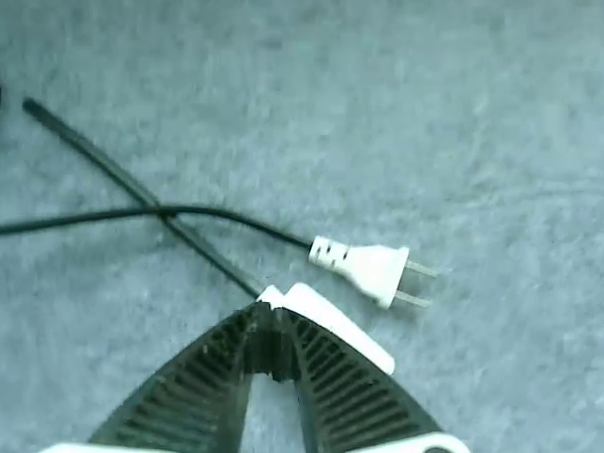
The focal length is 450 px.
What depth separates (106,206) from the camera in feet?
0.624

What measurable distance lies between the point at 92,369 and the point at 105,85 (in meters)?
0.119

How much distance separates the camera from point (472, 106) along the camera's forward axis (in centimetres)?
20.3

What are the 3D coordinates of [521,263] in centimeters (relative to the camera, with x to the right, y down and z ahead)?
(9.5, 1.6, 19.4)

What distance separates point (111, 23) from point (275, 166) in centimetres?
9.6

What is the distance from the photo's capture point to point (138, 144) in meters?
0.195

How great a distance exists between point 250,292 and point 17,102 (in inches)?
5.08

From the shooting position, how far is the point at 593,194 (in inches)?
7.86

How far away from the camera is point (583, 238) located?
0.196 meters

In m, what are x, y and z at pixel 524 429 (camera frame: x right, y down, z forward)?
(0.091, 0.083, 0.182)

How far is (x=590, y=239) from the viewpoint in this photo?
196mm

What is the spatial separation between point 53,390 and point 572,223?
228 mm

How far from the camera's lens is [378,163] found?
0.649ft

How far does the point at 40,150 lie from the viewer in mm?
192

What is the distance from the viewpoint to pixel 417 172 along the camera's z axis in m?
0.198

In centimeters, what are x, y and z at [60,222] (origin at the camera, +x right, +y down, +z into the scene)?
(-9.8, -0.2, 18.5)

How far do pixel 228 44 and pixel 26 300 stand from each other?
0.137 metres

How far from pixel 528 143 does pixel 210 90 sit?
14.5 cm
